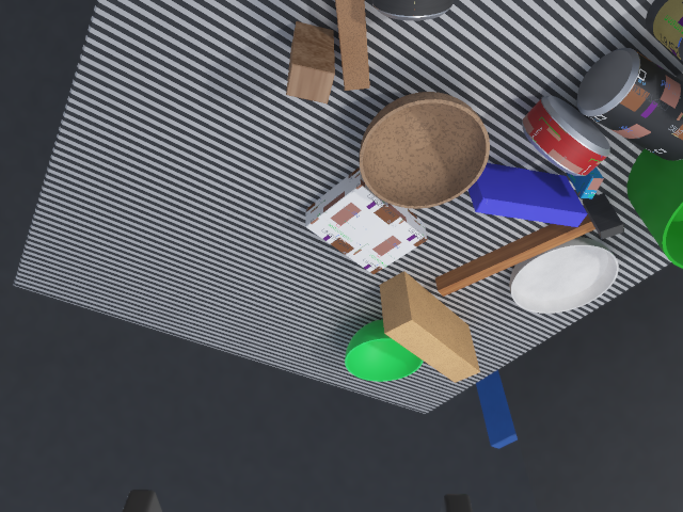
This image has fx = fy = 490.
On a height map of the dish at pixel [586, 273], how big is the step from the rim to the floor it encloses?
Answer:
2 cm
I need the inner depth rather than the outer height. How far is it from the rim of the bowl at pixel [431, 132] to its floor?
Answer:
5 cm
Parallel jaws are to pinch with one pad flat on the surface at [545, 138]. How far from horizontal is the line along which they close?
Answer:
36 deg
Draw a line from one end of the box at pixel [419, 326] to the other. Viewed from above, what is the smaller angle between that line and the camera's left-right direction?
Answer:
49 deg
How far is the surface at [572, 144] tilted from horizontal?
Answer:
24 deg
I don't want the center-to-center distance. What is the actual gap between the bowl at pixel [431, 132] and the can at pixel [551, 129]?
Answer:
4 cm
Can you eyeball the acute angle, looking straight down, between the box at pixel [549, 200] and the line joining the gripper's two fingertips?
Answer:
12 deg
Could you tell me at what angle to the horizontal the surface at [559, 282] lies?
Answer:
0 deg
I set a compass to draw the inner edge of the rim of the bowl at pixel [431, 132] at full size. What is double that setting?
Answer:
12 cm
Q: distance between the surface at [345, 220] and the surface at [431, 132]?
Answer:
14 cm
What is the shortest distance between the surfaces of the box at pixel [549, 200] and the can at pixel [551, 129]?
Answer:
4 cm
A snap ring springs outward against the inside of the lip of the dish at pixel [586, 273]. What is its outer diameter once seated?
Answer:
14 cm
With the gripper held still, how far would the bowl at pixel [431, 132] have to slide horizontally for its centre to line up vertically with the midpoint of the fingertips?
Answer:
19 cm
